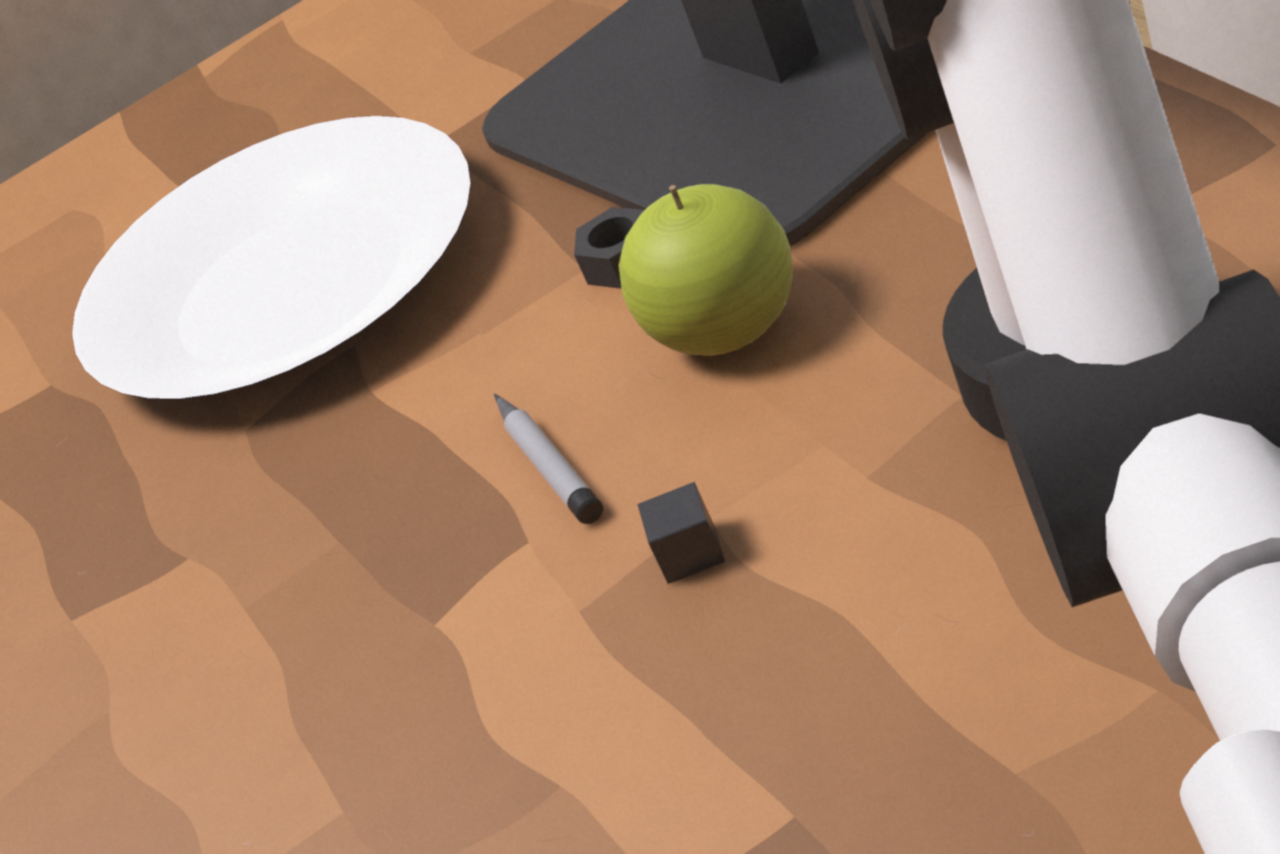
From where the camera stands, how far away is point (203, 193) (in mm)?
1053

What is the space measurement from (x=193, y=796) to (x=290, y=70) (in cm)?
50.7

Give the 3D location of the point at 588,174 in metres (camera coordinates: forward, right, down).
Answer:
(0.968, -0.023, -0.113)

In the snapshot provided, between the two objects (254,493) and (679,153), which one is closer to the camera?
(254,493)

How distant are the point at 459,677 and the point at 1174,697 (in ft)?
0.834

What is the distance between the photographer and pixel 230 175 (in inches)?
41.59

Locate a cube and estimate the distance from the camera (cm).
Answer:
(681,533), 75.8 cm

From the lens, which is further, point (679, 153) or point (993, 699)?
point (679, 153)

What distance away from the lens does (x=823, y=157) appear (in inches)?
36.06

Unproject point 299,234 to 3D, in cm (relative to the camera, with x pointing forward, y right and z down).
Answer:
(102.6, -16.2, -9.1)

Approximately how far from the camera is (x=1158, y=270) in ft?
1.810

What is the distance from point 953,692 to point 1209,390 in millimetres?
181

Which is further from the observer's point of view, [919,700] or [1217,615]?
[919,700]

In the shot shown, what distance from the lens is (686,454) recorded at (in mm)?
820

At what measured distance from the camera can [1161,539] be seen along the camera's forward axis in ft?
1.709

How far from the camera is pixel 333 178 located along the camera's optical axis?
104.2cm

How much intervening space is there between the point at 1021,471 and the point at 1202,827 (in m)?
0.158

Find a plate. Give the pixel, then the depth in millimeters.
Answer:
[271,257], 1020 millimeters

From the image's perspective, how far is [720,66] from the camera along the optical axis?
3.273ft
